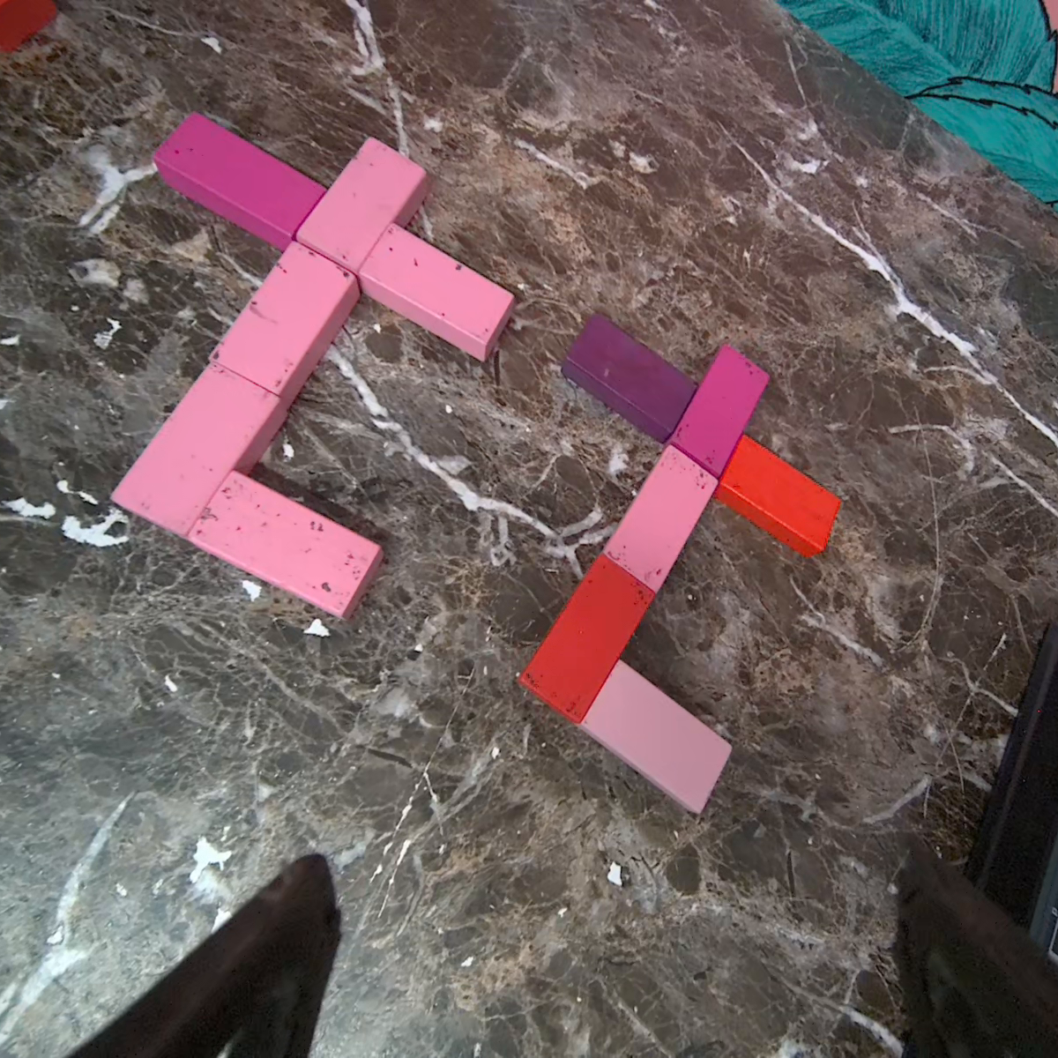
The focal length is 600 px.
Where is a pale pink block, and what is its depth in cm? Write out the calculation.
Location: (646, 729)
Endpoints: (599, 692), (715, 781)
Size in the image = sqrt((715 - 599)^2 + (781 - 692)^2) = 146 px
Real size: about 5.9 cm
Depth = focal length * real size / size in the image = 600 * 5.9 / 146 = 24.2 cm
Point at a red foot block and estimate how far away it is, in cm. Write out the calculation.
Location: (593, 629)
Endpoints: (548, 704), (630, 575)
Size in the image = sqrt((630 - 548)^2 + (704 - 575)^2) = 153 px
Real size: about 6.0 cm
Depth = focal length * real size / size in the image = 600 * 6.0 / 153 = 23.5 cm
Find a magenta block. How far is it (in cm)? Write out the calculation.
Location: (211, 163)
Endpoints: (217, 213), (255, 145)
Size in the image = sqrt((255 - 217)^2 + (213 - 145)^2) = 78 px
Real size: about 3.2 cm
Depth = focal length * real size / size in the image = 600 * 3.2 / 78 = 24.6 cm
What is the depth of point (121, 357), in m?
0.236
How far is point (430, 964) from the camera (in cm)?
21.9
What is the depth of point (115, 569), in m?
0.220
